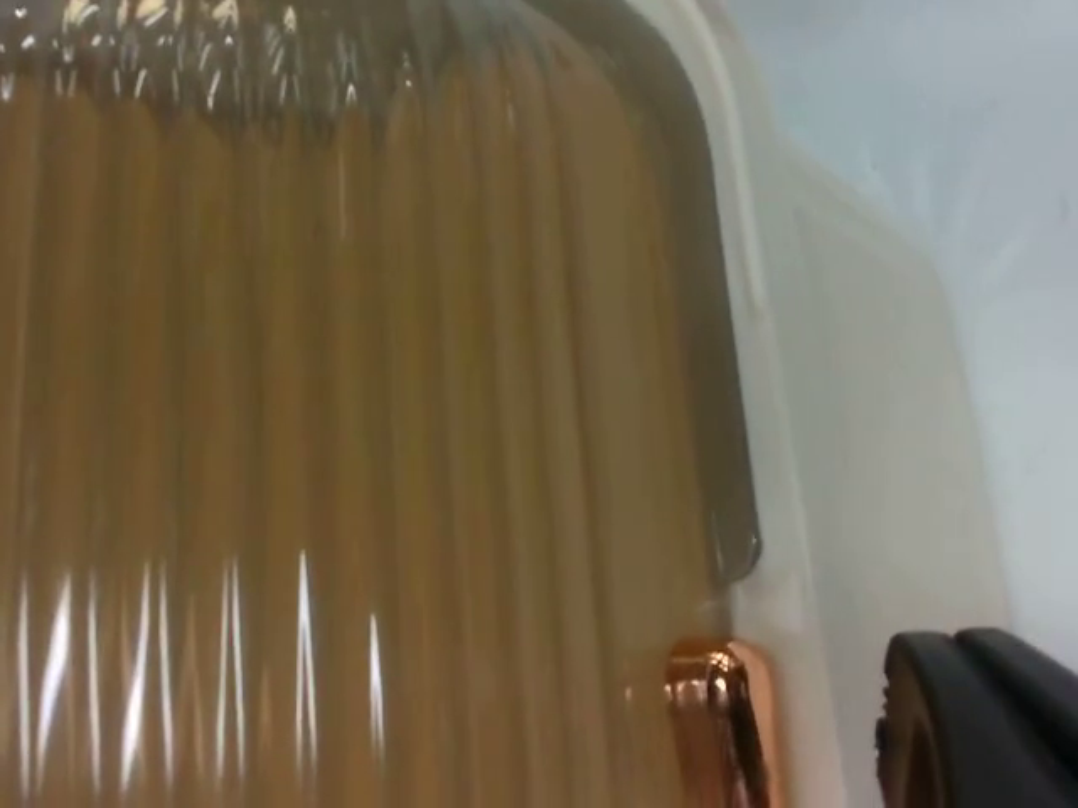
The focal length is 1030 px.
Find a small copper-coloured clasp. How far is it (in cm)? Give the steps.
Pixel: (723, 709)
Opposite edges: (674, 733), (754, 718)
Size in pixels = sqrt((754 - 674)**2 + (733 - 718)**2) = 81 px
Actual size ~ 1.3 cm
Distance = focal length * actual size / size in pixels = 1030 * 1.3 / 81 = 16.5 cm
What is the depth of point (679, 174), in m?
0.186
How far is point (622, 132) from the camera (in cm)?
19.2
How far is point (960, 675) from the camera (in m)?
0.104
